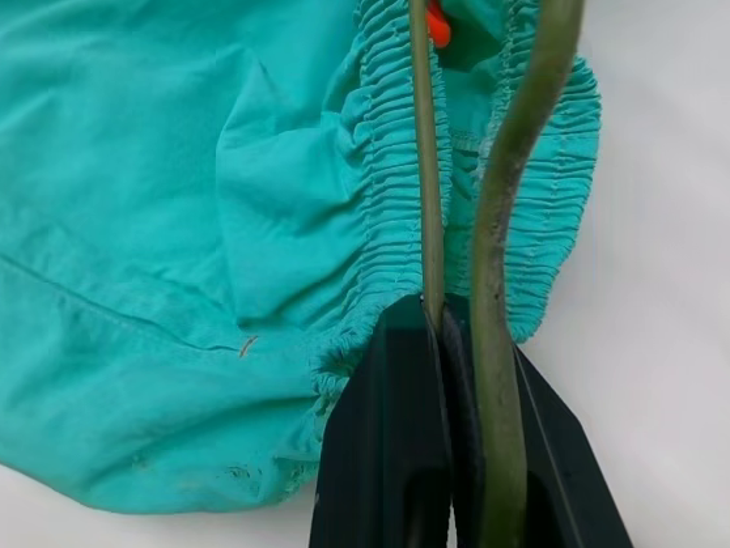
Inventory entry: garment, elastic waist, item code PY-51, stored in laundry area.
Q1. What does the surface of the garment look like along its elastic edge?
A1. It is puckered into many small, tight folds with rows of stitching.

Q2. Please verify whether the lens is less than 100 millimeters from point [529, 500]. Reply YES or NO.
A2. YES

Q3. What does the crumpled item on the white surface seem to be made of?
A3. It seems to be made of a thin woven fabric, possibly cotton.

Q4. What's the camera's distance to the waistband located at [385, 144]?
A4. roughly 111 millimeters

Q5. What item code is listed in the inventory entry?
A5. PY-51

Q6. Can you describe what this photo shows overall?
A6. A teal garment with a gathered elastic edge lies crumpled on a plain white surface. Dark gripper jaws reach in from the bottom, and two long, thin olive-green strips run up from them in front of the cloth. A small bit of bright orange shows near the top.

